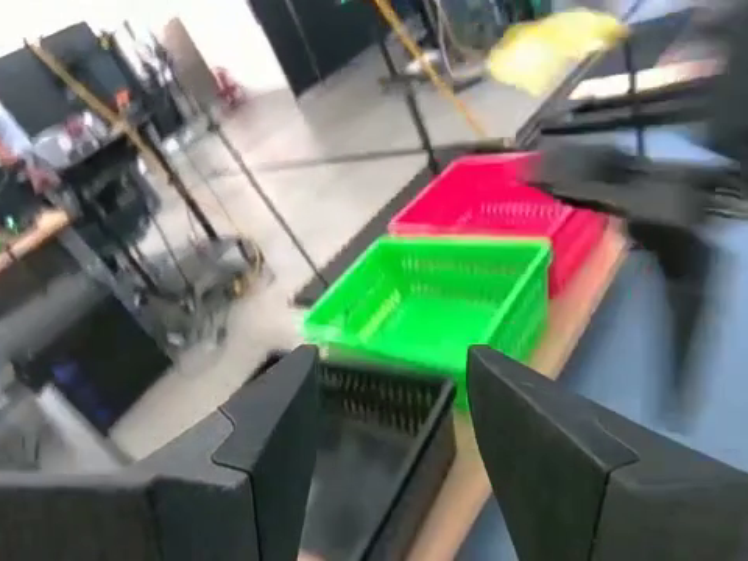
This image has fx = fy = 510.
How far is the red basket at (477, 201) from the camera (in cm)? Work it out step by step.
Physical size ≈ 15.2 cm
Edges: (434, 182), (594, 244)
Size in pixels = √((594 - 434)² + (244 - 182)²) = 172 px
Distance = focal length · physical size / size in pixels = 510 · 15.2 / 172 = 45.1 cm
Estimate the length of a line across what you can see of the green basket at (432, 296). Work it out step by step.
Physical size ≈ 17.5 cm
Edges: (304, 321), (546, 324)
Size in pixels = √((546 - 304)² + (324 - 321)²) = 242 px
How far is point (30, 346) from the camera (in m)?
2.28
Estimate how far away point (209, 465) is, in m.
0.06
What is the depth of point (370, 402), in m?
0.34
